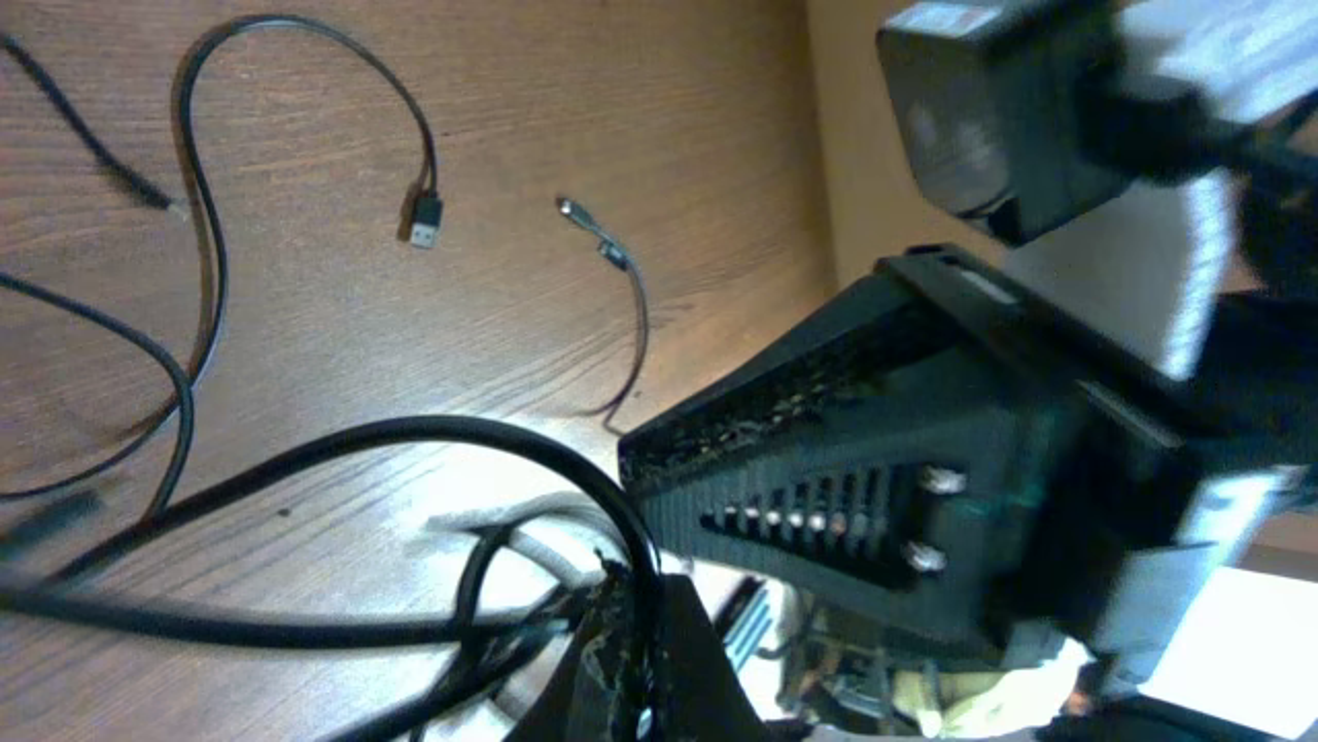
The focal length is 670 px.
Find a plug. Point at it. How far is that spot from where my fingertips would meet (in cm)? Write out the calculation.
Where the fingertips would meet: at (653, 608), depth ~ 9.5 cm
Plug: at (427, 207), depth ~ 38.6 cm
Ahead = object depth - fingertip depth = 38.6 - 9.5 = 29.1 cm
Right of the fingertips ~ -13.4 cm
Down from the fingertips ~ -12.9 cm
Distance = sqrt(ahead**2 + right**2 + down**2) = sqrt(29.1**2 + (-13.4)**2 + (-12.9)**2) = 34.5 cm
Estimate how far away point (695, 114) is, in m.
0.62
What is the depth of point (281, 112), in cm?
32.1
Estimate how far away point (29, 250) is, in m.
0.25
